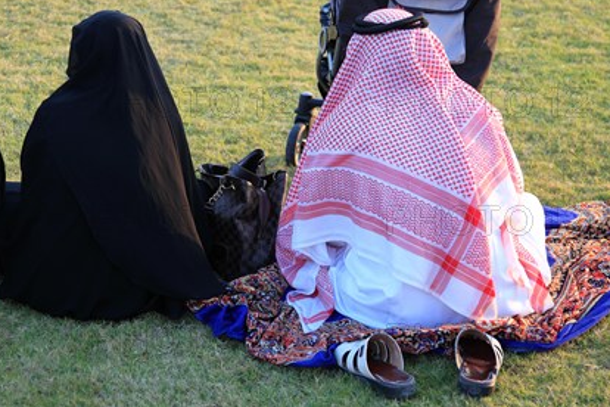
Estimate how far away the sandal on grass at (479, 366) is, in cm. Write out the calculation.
Edges: (476, 327), (476, 396)
Real size ~ 25.7 cm
Apparent size = 396 - 327 = 69 px
Focal length ~ 940 px
Distance = focal length * real size / apparent size = 940 * 25.7 / 69 = 350.1 cm
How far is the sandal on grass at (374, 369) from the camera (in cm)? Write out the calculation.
Edges: (337, 346), (415, 391)
Real size ~ 33.4 cm
Apparent size = sqrt((415 - 337)**2 + (391 - 346)**2) = 90 px
Distance = focal length * real size / apparent size = 940 * 33.4 / 90 = 348.8 cm
